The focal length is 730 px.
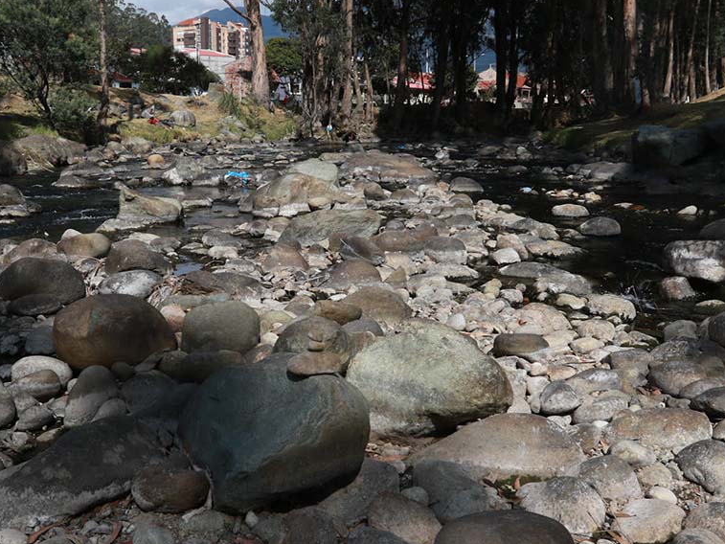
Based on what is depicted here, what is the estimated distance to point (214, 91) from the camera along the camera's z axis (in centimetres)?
3818

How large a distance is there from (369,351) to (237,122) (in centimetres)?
3195

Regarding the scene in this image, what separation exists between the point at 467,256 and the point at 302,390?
6648mm

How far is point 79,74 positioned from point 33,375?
24.2 m

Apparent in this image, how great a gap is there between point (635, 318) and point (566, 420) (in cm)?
290

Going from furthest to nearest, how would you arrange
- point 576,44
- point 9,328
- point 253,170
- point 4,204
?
point 576,44 → point 253,170 → point 4,204 → point 9,328

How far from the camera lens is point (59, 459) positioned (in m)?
3.90

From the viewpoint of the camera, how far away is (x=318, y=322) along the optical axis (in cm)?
547

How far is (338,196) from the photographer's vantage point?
14.7 metres

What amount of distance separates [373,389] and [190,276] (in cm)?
395

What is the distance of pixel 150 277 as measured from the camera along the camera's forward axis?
8.47m

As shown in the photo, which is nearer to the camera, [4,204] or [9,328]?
[9,328]

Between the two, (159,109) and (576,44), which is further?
(576,44)

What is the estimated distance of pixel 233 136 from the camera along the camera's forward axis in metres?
33.8

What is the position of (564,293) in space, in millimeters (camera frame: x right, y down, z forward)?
(2289, 254, 8563)

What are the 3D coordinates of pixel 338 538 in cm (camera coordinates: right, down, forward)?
(-12, 135, 364)

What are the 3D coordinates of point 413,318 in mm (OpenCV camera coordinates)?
(494, 465, 7304)

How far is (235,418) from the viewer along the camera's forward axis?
4.11 metres

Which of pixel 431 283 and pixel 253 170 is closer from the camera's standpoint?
pixel 431 283

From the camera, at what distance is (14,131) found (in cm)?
2503

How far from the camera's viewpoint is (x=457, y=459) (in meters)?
4.52

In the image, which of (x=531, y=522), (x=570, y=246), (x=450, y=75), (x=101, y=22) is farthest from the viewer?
(x=450, y=75)

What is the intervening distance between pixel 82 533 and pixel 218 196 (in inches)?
531
